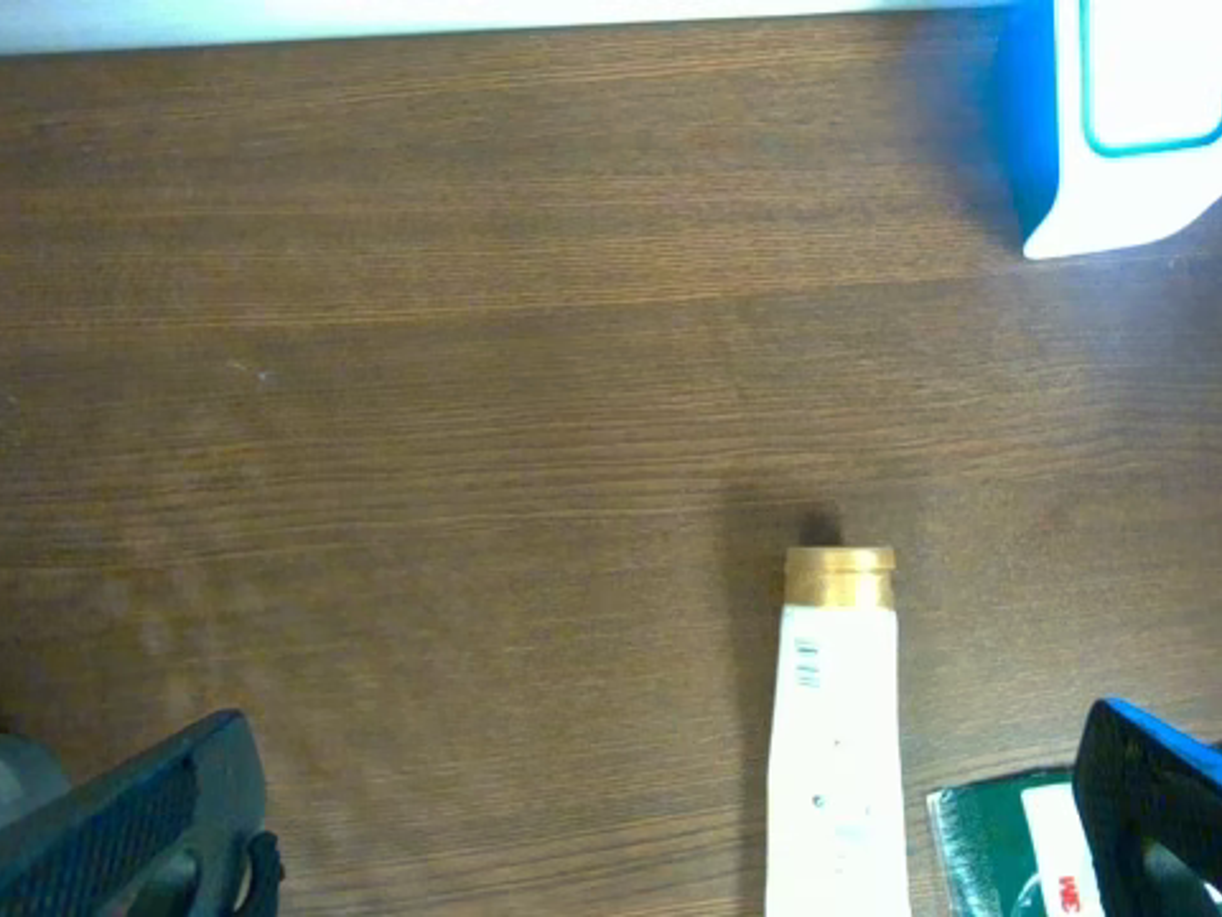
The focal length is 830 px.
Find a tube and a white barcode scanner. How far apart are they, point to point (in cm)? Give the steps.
Tube: pixel (838, 857), depth ~ 35.1 cm
White barcode scanner: pixel (1121, 67), depth ~ 35.7 cm
Difference across the image ~ 36.2 cm
Depth difference = 35.7 - 35.1 = 0.6 cm
Straight-line distance = sqrt(difference across the image**2 + depth difference**2) = sqrt(36.2**2 + 0.6**2) = 36.2 cm
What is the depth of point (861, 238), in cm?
42.1
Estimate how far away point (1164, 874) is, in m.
0.08
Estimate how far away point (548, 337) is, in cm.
40.3
